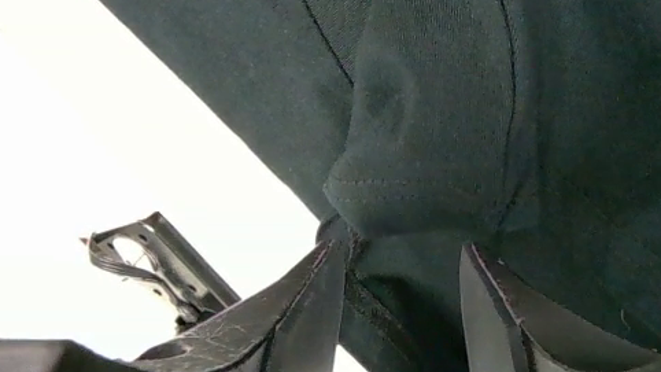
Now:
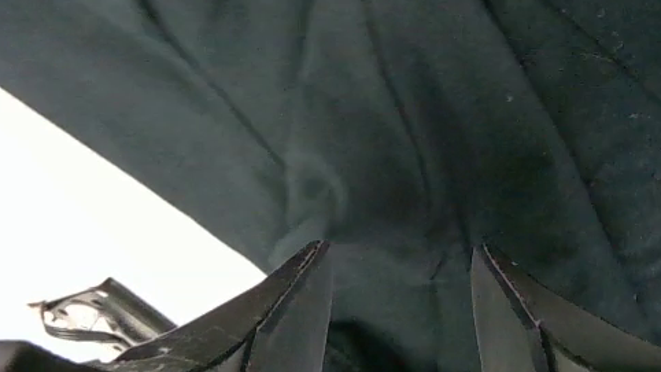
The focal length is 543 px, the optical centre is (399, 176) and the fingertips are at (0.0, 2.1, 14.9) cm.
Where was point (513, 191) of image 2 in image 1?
[613, 111]
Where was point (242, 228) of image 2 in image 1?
[296, 156]
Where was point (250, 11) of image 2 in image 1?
out of view
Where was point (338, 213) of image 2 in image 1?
[404, 136]
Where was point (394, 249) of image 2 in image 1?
[459, 186]
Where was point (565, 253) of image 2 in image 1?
out of view
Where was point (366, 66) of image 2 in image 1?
out of view
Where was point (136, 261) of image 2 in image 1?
[187, 191]
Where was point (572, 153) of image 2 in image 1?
out of view
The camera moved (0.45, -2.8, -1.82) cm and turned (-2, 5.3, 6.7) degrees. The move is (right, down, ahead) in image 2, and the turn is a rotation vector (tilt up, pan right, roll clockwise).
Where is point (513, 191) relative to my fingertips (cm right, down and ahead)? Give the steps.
In image 1: (613, 111)
Lens distortion: small
Without the rotation = (613, 111) rotated by (2, -5.3, -6.7) degrees = (548, 73)
Shift in y = 73 - 191 = -118 px
Pixels from centre = 73 - 176 = -103 px
Depth = (focal length × move down - pixels from centre × move ahead) / shift = (543 × (-2.8) - (-103) × (-1.82)) / (-118) = (-1520.4 - 187.46) / (-118) = -1707.86 / (-118) = 14.5 cm
Right of the camera = (x - centre x) × depth / focal length = (513 - 399) × 14.5 / 543 = 3.0 cm
Down from the camera = (y - centre y) × depth / focal length = (191 - 176) × 14.5 / 543 = 0.4 cm
From the fingertips = (right, down, depth) - fingertips = (3.0, 0.4, 14.5) - (0.0, 2.1, 14.9) = (3.0, -1.7, -0.4) cm
Between the fingers? maybe
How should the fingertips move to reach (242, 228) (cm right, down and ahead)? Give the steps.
In image 1: (296, 156)
Lens distortion: small
Without the rotation = (296, 156) rotated by (2, -5.3, -6.7) degrees = (240, 152)
Shift in y = 152 - 228 = -76 px
Pixels from centre = 152 - 176 = -24 px
Depth = (focal length × move down - pixels from centre × move ahead) / shift = (543 × (-2.8) - (-24) × (-1.82)) / (-76) = (-1520.4 - 43.68) / (-76) = -1564.08 / (-76) = 20.6 cm
Right of the camera = (x - centre x) × depth / focal length = (242 - 399) × 20.6 / 543 = -6.0 cm
Down from the camera = (y - centre y) × depth / focal length = (228 - 176) × 20.6 / 543 = 2.0 cm
From the fingertips = (right, down, depth) - fingertips = (-6.0, 2.0, 20.6) - (0.0, 2.1, 14.9) = (-6.0, -0.1, 5.7) cm
Between the fingers? no
